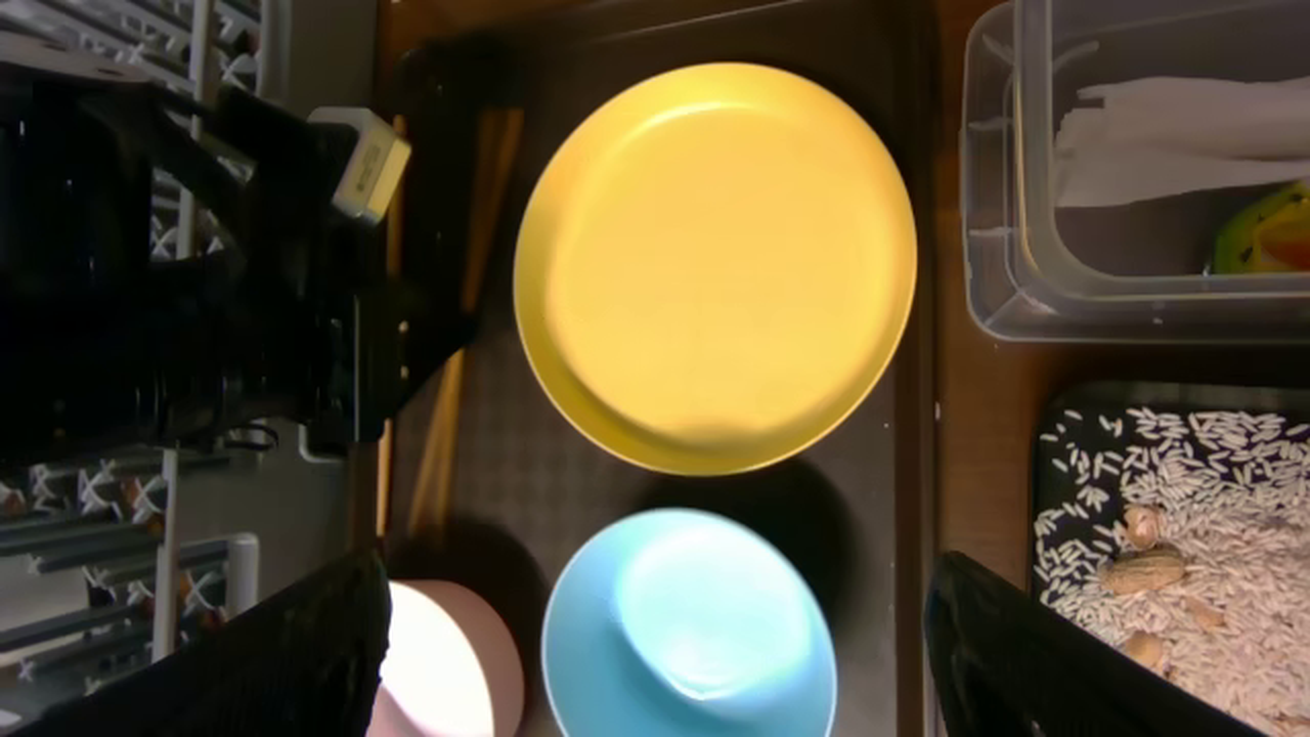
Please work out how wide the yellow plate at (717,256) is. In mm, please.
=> about 183 mm
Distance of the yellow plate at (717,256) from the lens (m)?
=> about 0.309 m
